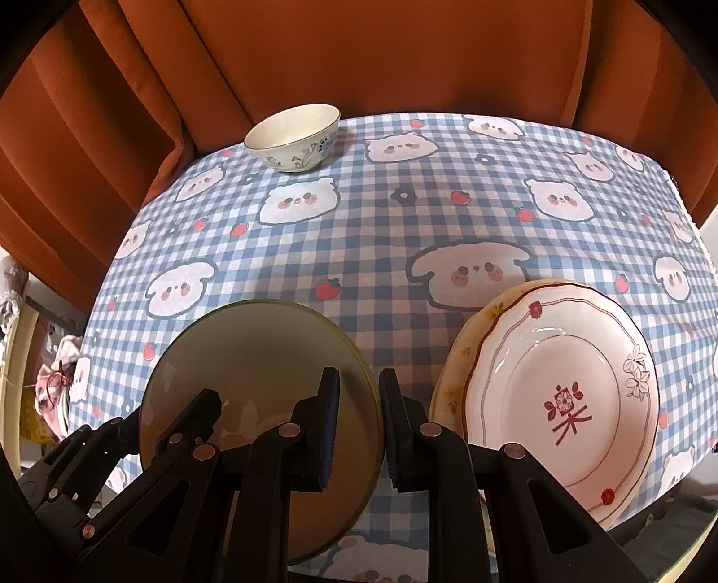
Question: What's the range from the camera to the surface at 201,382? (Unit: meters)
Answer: 0.132

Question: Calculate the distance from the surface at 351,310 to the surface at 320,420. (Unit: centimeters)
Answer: 15.4

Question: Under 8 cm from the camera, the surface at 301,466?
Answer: yes

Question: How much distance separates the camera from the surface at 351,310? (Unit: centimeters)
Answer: 23.2

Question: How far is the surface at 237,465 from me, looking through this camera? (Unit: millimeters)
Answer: 66

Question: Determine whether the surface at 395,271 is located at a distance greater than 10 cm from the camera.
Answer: yes

